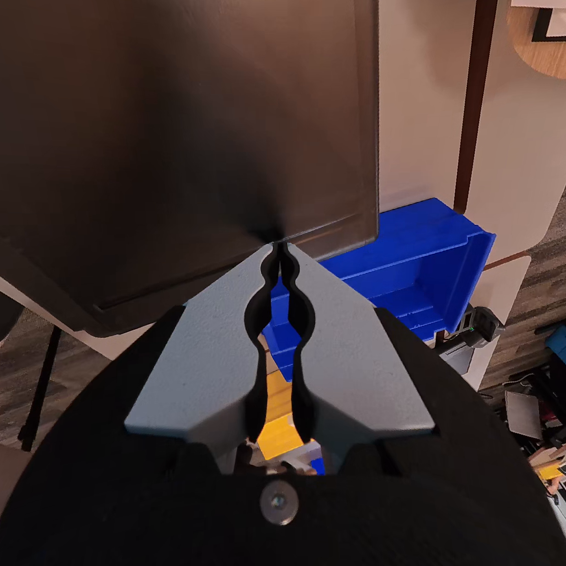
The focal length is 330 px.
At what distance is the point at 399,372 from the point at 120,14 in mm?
115

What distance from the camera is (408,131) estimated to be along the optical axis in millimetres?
367

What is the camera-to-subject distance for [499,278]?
654 mm

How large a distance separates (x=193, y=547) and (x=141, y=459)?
0.019m

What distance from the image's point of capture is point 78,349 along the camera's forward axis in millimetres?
1620

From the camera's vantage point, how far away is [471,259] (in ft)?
1.391

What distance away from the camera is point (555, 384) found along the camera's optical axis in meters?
3.324

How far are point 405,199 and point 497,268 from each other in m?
0.316

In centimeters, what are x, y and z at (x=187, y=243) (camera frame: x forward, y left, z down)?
(14.2, 4.2, -1.8)

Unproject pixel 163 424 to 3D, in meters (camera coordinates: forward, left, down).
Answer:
(0.065, 0.024, 0.028)

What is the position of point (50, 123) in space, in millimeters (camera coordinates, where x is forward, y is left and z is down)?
(98, 71, -49)

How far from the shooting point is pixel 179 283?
0.157 meters

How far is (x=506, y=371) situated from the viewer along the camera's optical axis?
3412mm

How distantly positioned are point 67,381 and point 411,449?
2.138m

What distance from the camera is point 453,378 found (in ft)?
0.247

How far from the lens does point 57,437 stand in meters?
0.062
